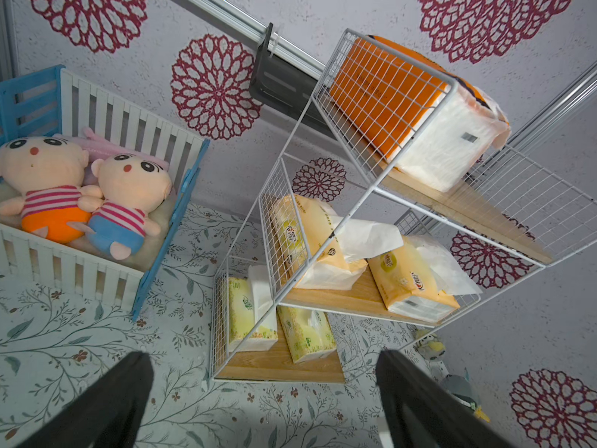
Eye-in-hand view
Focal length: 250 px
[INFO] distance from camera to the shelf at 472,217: 10.6 in.
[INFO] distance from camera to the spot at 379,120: 9.8 in.
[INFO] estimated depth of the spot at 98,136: 18.1 in.
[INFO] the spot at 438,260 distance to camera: 16.3 in.
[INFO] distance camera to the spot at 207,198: 28.5 in.
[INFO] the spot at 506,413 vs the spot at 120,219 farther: The spot at 506,413.
